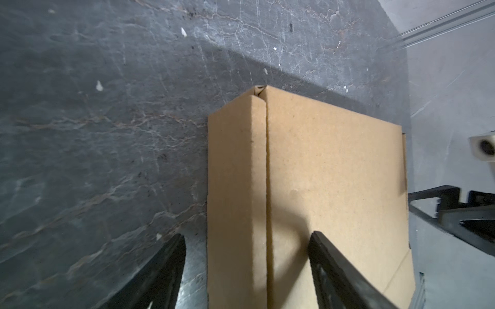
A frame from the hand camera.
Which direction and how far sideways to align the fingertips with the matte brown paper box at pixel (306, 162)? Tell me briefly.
Around 3.5 centimetres right.

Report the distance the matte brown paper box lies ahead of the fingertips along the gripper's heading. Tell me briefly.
2.3 centimetres.

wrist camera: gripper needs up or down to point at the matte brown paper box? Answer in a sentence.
Shift up.

